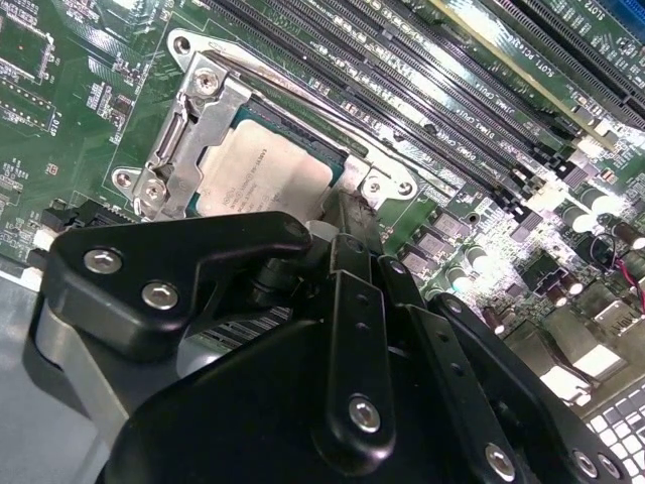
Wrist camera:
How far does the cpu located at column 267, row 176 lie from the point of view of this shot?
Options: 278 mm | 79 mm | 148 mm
148 mm
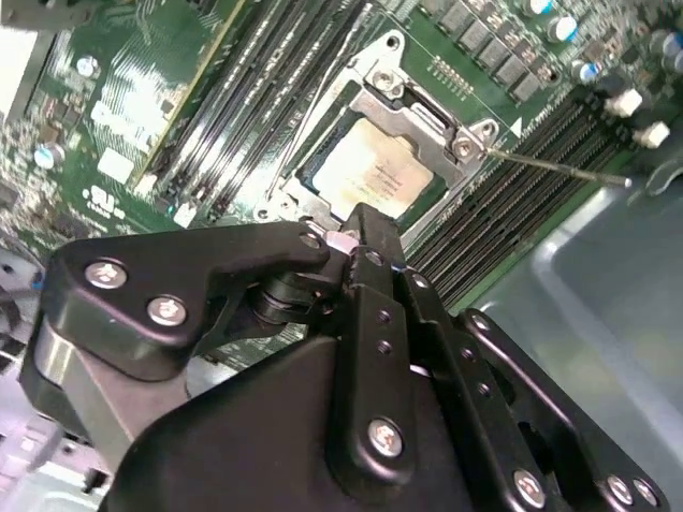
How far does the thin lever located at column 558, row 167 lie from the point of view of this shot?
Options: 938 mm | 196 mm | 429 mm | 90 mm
196 mm
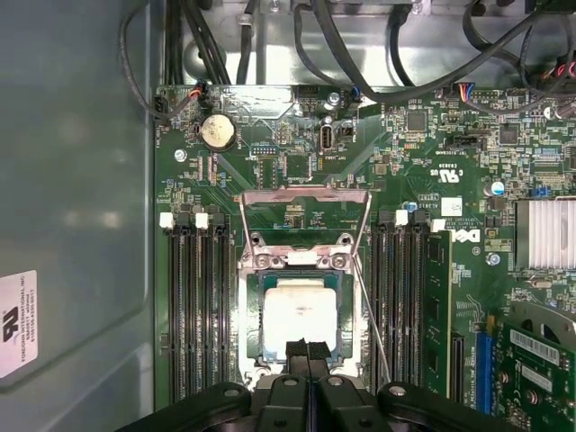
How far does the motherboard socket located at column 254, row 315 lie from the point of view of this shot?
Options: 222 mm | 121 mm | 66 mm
222 mm
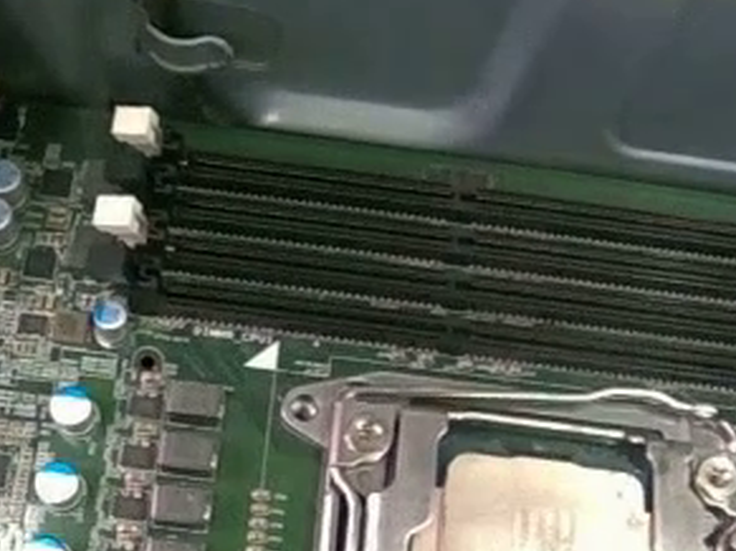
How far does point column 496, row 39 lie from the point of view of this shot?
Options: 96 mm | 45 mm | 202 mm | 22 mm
202 mm
